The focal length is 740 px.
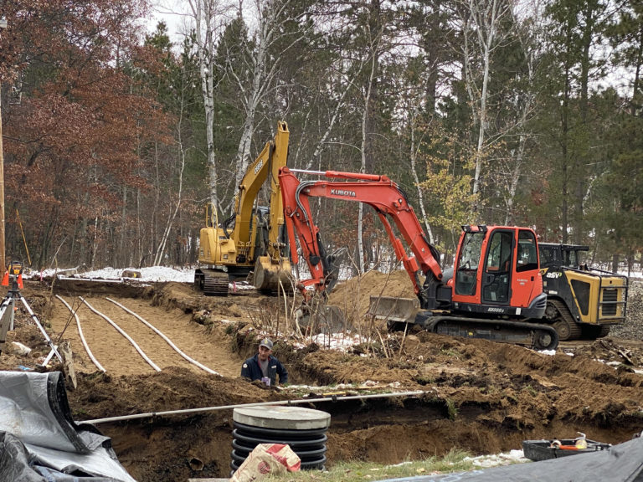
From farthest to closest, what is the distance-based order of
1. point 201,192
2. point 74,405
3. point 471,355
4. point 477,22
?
point 201,192
point 477,22
point 471,355
point 74,405

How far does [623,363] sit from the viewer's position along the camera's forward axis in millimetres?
13984

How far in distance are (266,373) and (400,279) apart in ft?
41.5

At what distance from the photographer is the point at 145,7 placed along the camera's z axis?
30.5 metres

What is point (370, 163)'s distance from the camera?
31781 millimetres

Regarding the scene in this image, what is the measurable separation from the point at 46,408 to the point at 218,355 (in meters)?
9.35

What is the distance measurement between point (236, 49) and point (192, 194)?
11.4 m

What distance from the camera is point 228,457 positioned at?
7945 millimetres

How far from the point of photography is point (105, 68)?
30.8 m

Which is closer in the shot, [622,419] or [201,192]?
[622,419]

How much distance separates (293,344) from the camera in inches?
521

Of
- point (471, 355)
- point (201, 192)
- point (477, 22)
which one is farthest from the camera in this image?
point (201, 192)

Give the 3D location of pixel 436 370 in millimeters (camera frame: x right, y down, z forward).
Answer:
(1785, 2006, 11430)

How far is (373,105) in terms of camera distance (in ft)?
98.9

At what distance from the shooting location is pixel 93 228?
3784 centimetres

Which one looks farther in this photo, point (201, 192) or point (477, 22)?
point (201, 192)

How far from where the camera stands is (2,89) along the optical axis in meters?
29.6

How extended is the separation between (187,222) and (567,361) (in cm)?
3308

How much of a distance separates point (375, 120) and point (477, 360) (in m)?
20.3

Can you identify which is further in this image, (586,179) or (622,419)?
(586,179)

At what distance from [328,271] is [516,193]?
2088cm

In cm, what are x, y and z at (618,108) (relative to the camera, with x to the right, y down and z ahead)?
(982, -439, 2439)

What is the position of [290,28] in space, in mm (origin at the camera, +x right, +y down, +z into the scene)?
(-1183, -8215, 28531)
